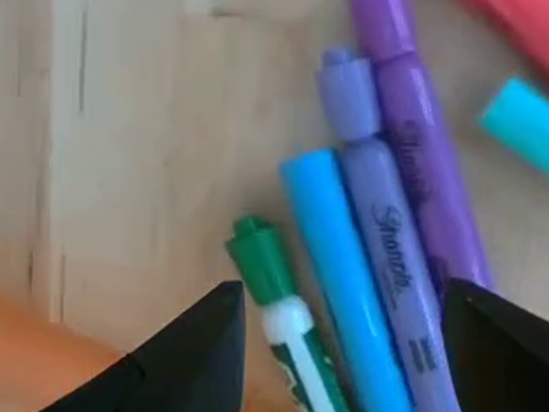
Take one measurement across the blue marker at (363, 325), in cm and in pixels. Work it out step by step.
Real size ≈ 1.8 cm
Opposite edges: (333, 335), (387, 318)
Apparent size = √((387 − 333)² + (335 − 318)²) = 57 px
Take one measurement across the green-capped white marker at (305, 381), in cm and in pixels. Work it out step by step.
Real size ≈ 1.5 cm
Opposite edges: (290, 388), (332, 370)
Apparent size = √((332 − 290)² + (388 − 370)²) = 46 px
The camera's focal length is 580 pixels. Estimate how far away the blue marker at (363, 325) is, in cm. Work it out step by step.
Depth = focal length × real size ÷ apparent size = 580 × 1.8 ÷ 57 = 18.3 cm
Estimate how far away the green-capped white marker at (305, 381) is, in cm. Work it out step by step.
Depth = focal length × real size ÷ apparent size = 580 × 1.5 ÷ 46 = 18.9 cm
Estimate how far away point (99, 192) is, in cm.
20.1
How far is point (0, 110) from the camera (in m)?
0.202
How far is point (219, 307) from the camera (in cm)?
9.3
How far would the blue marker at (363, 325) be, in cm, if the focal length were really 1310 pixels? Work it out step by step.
Depth = focal length × real size ÷ apparent size = 1310 × 1.8 ÷ 57 = 41.4 cm
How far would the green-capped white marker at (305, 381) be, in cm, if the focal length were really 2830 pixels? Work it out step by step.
Depth = focal length × real size ÷ apparent size = 2830 × 1.5 ÷ 46 = 92.3 cm
